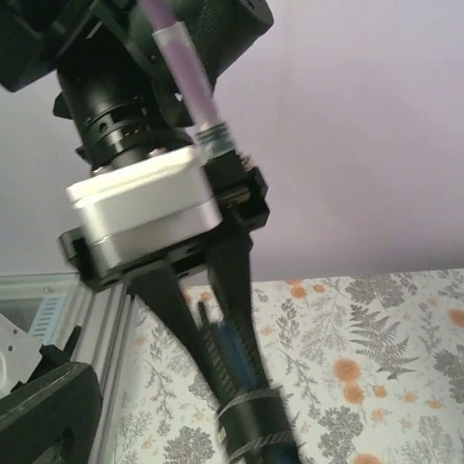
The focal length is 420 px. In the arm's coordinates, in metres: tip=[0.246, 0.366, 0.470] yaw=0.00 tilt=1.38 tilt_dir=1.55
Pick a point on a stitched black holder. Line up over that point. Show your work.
Stitched black holder: at (257, 437)
Spot straight below the gripper: below the image
Error right in the image ≈ -0.008 m
Error up in the image ≈ 0.019 m
Image right, in the arm's axes = (cos(yaw), sin(yaw)) = (cos(0.00), sin(0.00)) = (1.000, 0.000)
Image up, in the arm's axes = (-sin(yaw), cos(yaw)) = (0.000, 1.000)
Move = error right * image right + error up * image up = -0.008 * (1.000, 0.000) + 0.019 * (0.000, 1.000) = (-0.008, 0.019) m
Target = tip + move = (0.246, 0.366) + (-0.008, 0.019) = (0.238, 0.385) m
Distance to move = sqrt((-0.008)^2 + 0.019^2) = 0.021 m
Already lined up (within 0.02 m)? 0.021 >= 0.02, so no
